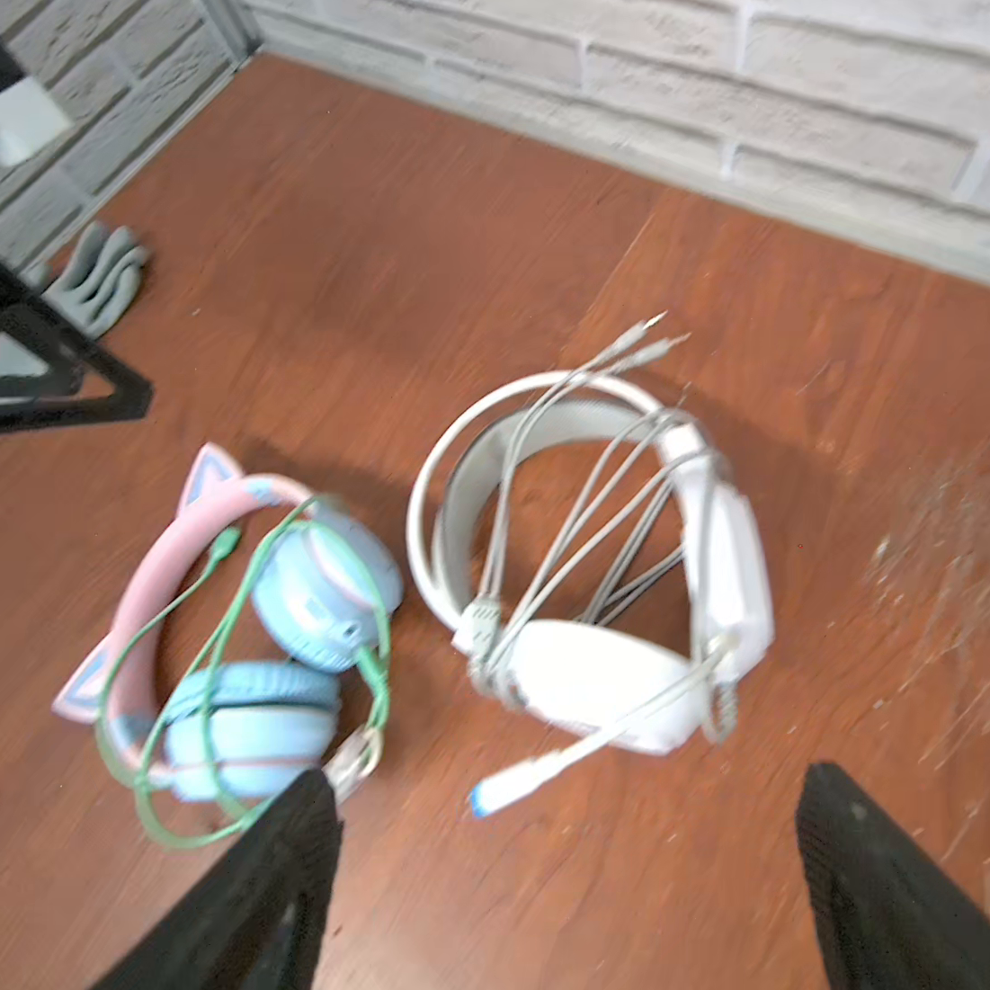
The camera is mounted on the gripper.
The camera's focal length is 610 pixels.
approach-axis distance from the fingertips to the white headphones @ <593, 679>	5.2 inches
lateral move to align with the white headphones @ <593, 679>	right 0.6 inches
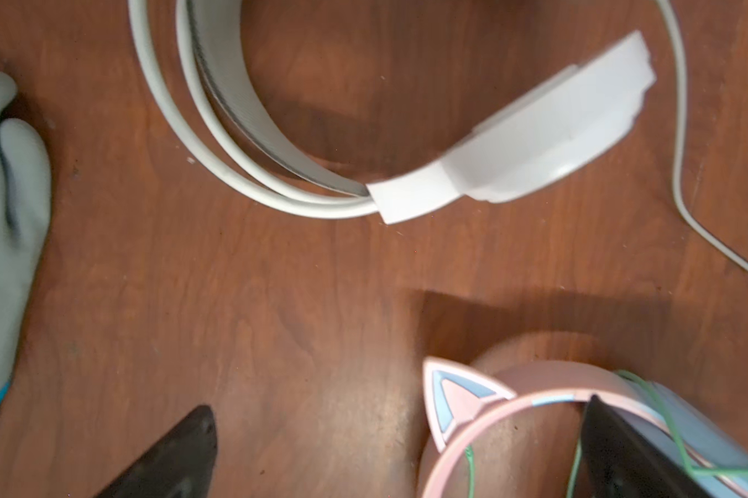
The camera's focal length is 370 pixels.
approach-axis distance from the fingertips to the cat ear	3.1 inches
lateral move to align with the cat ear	right 1.3 inches
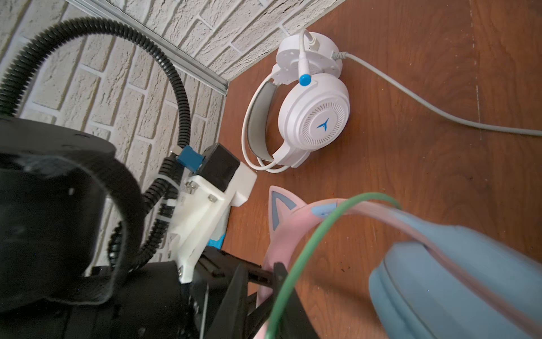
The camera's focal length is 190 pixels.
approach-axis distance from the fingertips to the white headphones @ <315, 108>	6.5 inches
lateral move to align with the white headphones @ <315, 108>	right 2.7 inches
